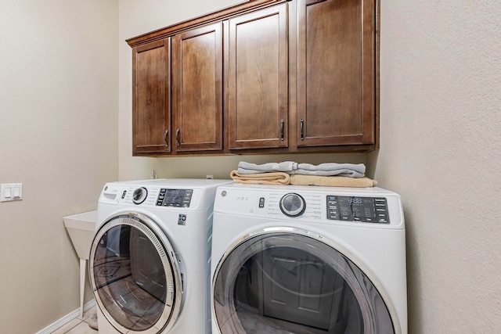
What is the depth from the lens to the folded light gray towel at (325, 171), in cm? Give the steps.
Edge pixels: (295, 170), (365, 171)
Actual size parallel to the image plane ≈ 35.3 cm
Size in pixels = √((365 - 295)² + (171 - 170)²) = 70 px
Focal length ≈ 210 px
Depth = focal length × actual size / size in pixels = 210 × 35.3 / 70 = 105.9 cm
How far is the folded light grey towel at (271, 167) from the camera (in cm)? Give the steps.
Edge pixels: (237, 167), (296, 167)
Actual size parallel to the image plane ≈ 32.5 cm
Size in pixels = 296 - 237 = 59 px
Depth = focal length × actual size / size in pixels = 210 × 32.5 / 59 = 115.7 cm
